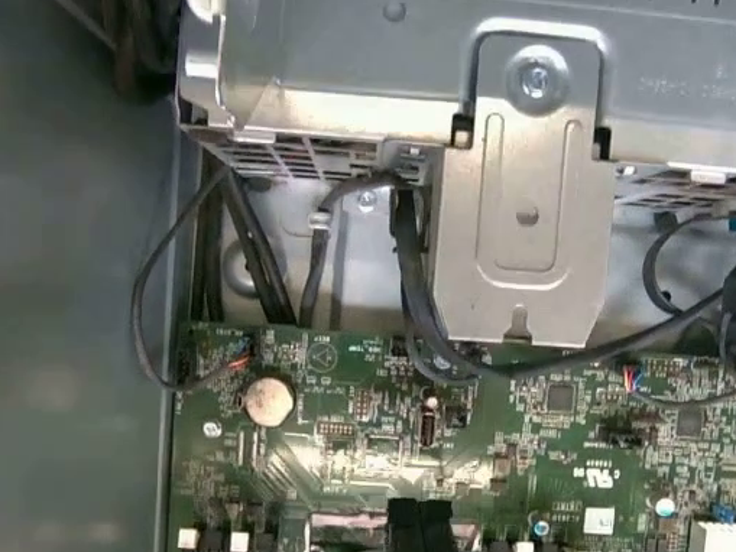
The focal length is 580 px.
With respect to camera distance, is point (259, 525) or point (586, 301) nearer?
point (586, 301)

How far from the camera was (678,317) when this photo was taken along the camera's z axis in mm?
222

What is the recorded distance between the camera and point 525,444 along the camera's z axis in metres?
0.240

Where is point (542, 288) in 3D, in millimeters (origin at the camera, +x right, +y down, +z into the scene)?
(48, 3, 157)

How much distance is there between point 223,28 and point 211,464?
190 millimetres

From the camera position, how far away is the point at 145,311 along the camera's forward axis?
207 mm

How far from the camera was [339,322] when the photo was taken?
0.830ft

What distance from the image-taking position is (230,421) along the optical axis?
239 mm

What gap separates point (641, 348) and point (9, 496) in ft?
0.769

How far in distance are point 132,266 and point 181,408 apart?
0.074m

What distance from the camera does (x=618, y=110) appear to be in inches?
6.21

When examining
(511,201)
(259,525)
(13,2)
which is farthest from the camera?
(259,525)

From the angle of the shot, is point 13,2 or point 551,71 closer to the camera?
point 13,2

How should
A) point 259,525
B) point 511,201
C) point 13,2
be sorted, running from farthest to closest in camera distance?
point 259,525 → point 511,201 → point 13,2

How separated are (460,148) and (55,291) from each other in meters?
0.112

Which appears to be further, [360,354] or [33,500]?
[360,354]

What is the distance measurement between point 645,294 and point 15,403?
0.240 m

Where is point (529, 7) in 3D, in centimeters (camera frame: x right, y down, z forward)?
(4.4, -7.3, 15.6)

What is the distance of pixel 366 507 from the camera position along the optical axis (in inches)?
9.44

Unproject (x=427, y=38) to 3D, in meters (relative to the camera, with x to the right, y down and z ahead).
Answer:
(0.016, -0.064, 0.156)

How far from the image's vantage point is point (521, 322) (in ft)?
0.516

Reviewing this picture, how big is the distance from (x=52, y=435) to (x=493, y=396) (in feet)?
0.536

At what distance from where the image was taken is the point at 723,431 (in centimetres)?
24.1
